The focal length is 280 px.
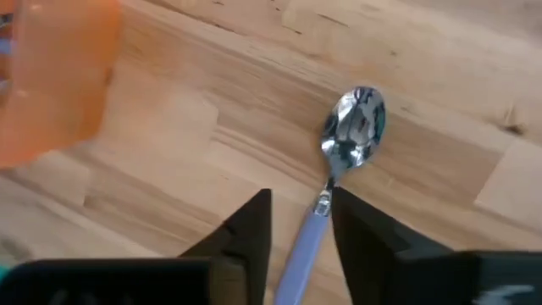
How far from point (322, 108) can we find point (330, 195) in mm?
56

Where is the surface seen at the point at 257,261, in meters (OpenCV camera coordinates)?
(-0.005, 0.027, 0.069)

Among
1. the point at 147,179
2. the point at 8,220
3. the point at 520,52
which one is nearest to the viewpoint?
the point at 520,52

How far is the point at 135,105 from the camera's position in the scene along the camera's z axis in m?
0.20

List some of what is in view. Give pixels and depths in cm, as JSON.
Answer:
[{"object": "blue handle", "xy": [303, 254], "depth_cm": 18.3}]

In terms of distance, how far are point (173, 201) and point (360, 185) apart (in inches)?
5.33

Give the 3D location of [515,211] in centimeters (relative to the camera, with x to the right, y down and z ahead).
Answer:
(13.9, 3.4, 15.8)

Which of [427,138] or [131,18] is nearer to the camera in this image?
[427,138]

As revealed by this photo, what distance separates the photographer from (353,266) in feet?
0.27

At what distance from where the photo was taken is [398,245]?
62 millimetres

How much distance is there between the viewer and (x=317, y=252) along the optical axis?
0.615 ft

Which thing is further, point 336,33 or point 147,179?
point 147,179

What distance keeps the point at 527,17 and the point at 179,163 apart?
0.22 meters

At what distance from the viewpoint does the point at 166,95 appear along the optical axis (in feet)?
0.63

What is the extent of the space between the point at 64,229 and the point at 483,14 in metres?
0.34

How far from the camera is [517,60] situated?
146 millimetres

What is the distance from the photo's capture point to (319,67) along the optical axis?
168 millimetres

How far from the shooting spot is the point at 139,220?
8.49 inches
